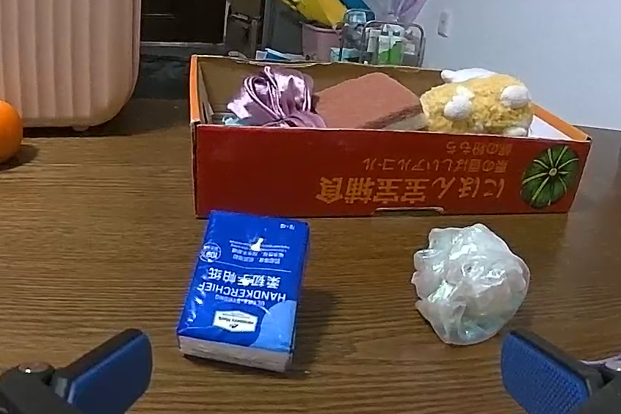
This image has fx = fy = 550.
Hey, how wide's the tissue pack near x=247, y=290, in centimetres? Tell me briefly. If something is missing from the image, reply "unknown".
About 5.4 cm across.
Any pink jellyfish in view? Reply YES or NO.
NO
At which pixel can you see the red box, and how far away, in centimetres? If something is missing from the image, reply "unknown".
x=383, y=180, 40.2 cm
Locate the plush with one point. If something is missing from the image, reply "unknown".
x=478, y=103
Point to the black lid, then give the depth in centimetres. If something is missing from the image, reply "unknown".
unknown
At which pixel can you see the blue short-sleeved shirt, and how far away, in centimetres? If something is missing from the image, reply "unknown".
unknown
